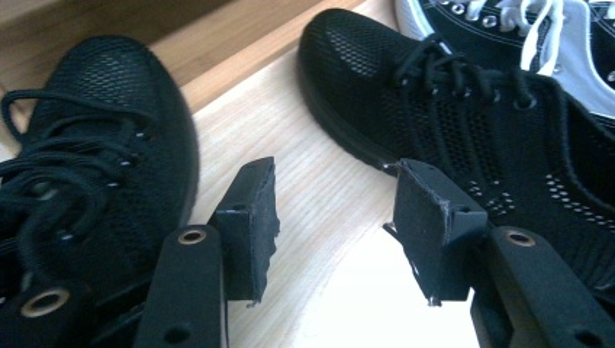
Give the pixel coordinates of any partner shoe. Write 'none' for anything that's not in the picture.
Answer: 464,123
